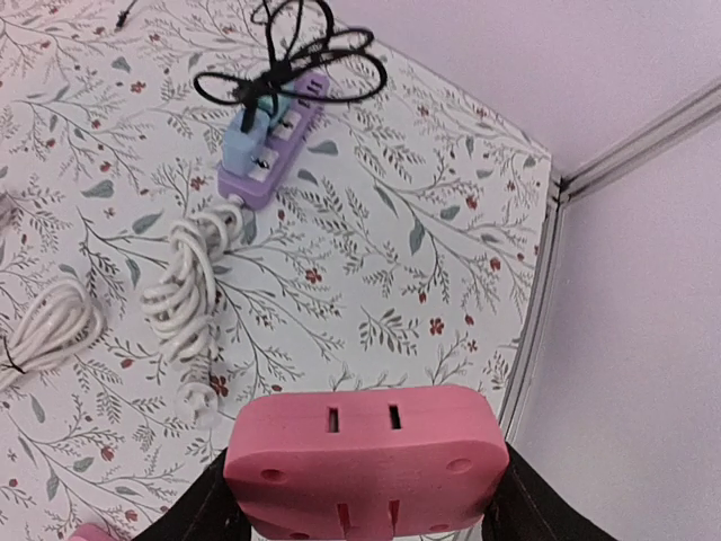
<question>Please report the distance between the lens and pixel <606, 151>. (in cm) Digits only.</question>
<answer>44.0</answer>
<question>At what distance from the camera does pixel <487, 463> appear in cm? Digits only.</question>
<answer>7.1</answer>
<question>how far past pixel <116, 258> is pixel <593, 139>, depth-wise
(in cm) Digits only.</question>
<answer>15.4</answer>
